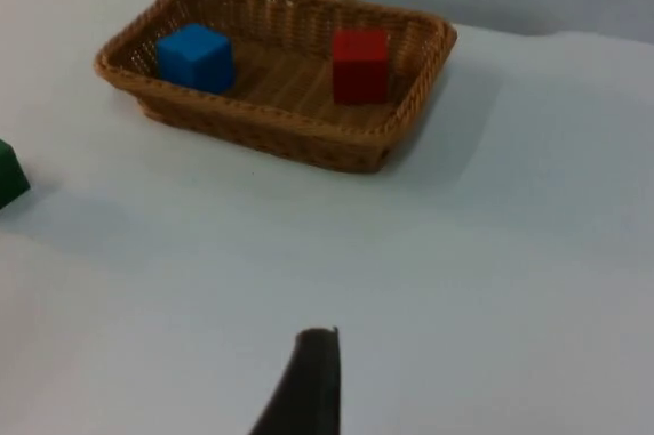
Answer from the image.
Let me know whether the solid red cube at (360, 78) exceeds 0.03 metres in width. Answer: Yep.
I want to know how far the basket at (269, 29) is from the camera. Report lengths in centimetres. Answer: 71.5
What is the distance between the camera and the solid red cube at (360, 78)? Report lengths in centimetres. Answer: 62.2
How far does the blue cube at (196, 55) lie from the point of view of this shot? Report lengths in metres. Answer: 0.624
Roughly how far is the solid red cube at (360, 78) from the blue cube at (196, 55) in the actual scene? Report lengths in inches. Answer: 5.8
